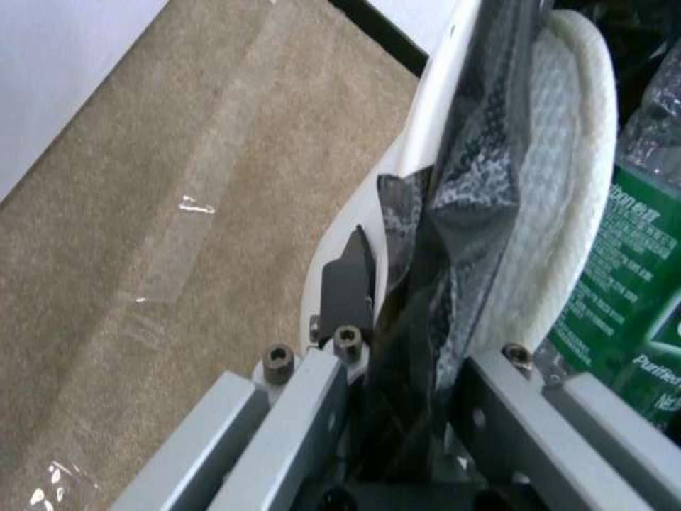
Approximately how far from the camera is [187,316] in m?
0.461

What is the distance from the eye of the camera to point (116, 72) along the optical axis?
1.690 feet

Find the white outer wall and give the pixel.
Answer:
[425,120]

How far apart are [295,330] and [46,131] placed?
1.193 ft

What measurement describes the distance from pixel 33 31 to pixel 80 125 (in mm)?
134

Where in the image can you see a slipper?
(561, 199)

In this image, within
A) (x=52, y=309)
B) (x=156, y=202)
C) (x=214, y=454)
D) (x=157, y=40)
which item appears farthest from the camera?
(x=157, y=40)

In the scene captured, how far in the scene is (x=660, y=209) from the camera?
12.4 centimetres

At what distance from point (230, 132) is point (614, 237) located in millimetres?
549

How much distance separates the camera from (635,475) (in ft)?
0.210

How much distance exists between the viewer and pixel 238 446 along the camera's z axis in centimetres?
7.4

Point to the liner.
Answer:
(467, 169)

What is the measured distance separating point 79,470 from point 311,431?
429 millimetres

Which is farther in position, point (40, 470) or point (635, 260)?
point (40, 470)

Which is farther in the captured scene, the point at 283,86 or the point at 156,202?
the point at 283,86

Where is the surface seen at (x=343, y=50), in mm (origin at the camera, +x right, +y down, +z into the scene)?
(7, -341, 772)

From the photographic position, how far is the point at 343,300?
0.354 ft

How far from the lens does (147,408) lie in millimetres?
411

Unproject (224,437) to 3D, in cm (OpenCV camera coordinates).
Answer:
(-2.3, 2.8, 7.0)

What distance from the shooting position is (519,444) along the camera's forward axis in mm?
70
